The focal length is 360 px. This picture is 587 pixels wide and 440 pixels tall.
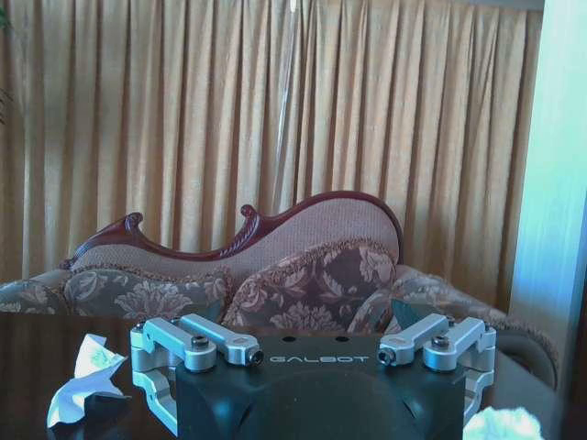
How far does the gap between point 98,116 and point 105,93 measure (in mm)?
155

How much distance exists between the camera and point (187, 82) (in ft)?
7.374

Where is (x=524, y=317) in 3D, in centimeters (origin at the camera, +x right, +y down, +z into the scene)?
(126.9, 51.6, 192.5)

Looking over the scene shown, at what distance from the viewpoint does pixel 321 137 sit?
2.348 metres

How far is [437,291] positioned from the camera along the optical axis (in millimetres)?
1349

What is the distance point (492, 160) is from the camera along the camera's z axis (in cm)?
242.5

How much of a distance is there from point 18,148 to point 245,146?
1412 mm

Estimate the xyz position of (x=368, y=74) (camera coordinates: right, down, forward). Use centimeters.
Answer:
(51.6, -97.0, 234.4)

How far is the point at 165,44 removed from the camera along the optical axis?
2226mm

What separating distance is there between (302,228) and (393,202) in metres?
0.898

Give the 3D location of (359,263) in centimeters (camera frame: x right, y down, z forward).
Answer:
(30.0, 17.8, 155.2)

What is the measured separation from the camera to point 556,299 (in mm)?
1723

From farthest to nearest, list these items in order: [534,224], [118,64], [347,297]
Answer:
[118,64] > [534,224] > [347,297]

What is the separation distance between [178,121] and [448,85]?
5.869 feet

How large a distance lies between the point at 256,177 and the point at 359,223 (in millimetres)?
807

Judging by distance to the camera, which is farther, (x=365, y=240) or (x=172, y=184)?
(x=172, y=184)

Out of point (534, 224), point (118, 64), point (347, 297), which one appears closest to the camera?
point (347, 297)

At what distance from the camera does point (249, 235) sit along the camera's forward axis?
1.829 m

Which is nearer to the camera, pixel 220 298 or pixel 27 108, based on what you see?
pixel 220 298

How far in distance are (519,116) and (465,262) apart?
1.038m

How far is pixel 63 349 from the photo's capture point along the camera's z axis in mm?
508

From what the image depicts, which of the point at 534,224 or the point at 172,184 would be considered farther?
the point at 172,184

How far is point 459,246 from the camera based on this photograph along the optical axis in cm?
245.1
